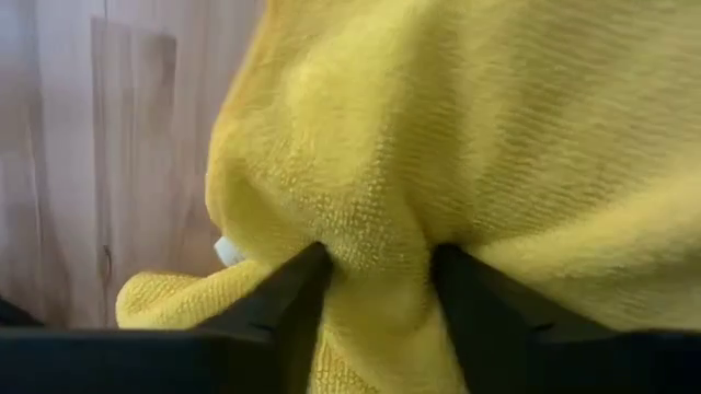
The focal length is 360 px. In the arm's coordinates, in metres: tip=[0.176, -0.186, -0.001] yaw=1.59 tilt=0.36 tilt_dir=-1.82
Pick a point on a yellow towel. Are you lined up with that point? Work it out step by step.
Yellow towel: at (378, 257)
Where the gripper would land: (385, 261)
Gap right in the picture ≈ 0.001 m
Gap up in the picture ≈ 0.007 m
Picture right, in the arm's axes = (cos(yaw), sin(yaw)) = (cos(1.59), sin(1.59)) = (-0.019, 1.000)
Picture up, in the arm's axes = (-sin(yaw), cos(yaw)) = (-1.000, -0.019)
Move = gap right * picture right + gap up * picture up = 0.001 * (-0.019, 1.000) + 0.007 * (-1.000, -0.019) = (-0.007, 0.001) m
Target = tip + move = (0.176, -0.186) + (-0.007, 0.001) = (0.169, -0.185) m
Distance to move = sqrt((-0.007)^2 + 0.001^2) = 0.007 m
Lined up (within 0.02 m)? 0.007 < 0.02, so yes
